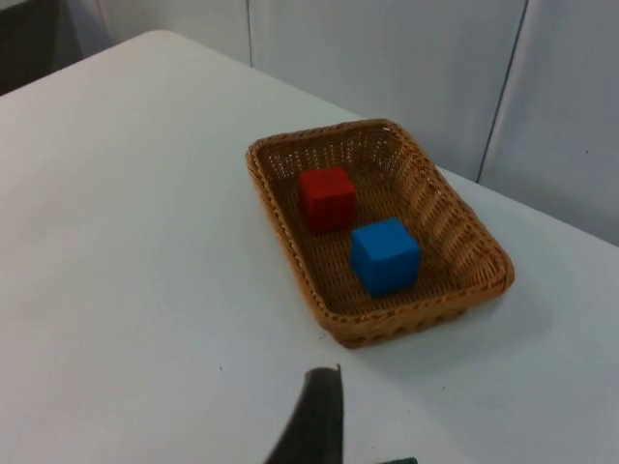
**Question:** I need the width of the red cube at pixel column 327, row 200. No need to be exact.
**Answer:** 63 millimeters

